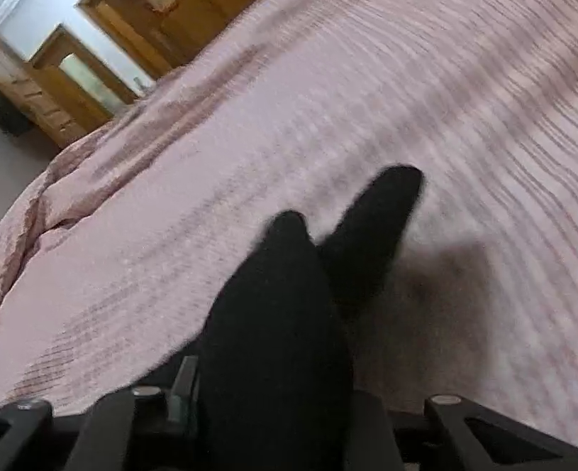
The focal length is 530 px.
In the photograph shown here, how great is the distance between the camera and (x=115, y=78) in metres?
3.367

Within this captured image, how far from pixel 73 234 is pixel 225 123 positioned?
456mm

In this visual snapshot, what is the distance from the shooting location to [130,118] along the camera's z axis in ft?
3.748

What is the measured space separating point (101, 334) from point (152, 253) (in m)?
0.091

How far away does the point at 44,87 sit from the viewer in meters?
3.019

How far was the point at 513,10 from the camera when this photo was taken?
0.977 feet

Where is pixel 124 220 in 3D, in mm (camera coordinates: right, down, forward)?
(-228, -22, 704)

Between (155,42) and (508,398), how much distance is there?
3342 mm

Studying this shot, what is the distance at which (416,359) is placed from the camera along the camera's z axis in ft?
0.612

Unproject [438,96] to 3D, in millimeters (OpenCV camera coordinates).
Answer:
(93, -85, 306)

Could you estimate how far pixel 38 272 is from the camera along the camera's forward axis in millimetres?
946

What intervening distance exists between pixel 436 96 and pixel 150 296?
27.6cm

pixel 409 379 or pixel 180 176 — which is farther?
pixel 180 176

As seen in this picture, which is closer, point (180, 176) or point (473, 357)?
point (473, 357)

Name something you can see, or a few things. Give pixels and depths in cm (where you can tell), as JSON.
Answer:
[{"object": "black garment", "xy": [281, 315]}, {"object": "open doorway", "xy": [40, 15], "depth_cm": 327.2}]

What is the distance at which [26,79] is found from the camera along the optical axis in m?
2.902

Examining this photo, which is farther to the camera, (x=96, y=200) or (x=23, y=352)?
(x=96, y=200)

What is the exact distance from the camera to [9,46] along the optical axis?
311.2 cm
